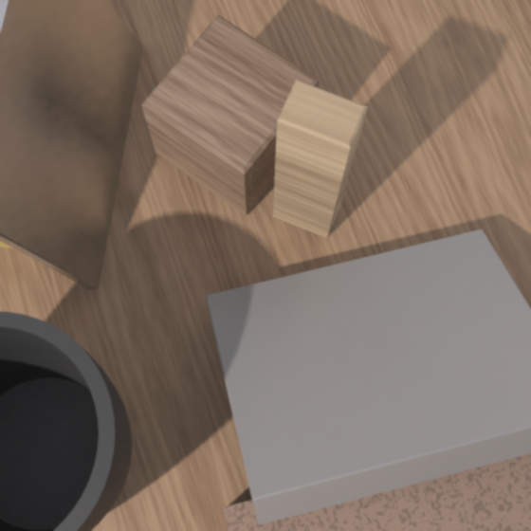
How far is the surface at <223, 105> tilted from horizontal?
Roughly 0°
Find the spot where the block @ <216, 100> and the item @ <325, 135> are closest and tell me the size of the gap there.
Roughly 5 mm
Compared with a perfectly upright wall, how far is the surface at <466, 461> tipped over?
Roughly 28°
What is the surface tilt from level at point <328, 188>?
Roughly 90°
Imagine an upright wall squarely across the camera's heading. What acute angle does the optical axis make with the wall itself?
Roughly 16°
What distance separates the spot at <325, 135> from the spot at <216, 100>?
Roughly 57 mm
